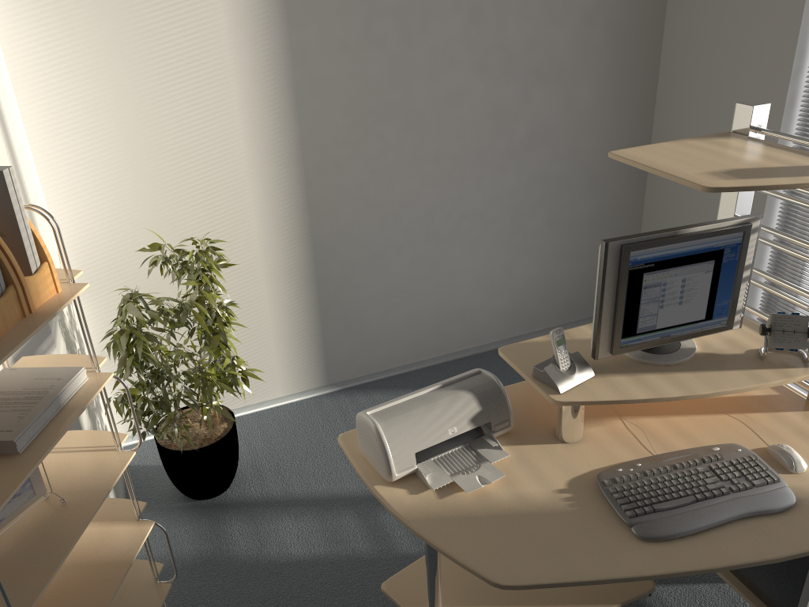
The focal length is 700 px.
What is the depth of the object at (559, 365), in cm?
204.6
